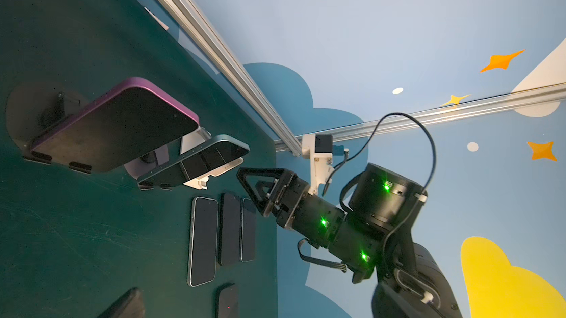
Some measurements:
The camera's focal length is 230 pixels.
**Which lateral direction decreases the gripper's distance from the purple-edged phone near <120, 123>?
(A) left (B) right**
A

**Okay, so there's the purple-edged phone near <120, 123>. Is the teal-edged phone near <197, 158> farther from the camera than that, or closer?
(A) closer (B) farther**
B

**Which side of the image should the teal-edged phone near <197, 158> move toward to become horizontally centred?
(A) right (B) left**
A

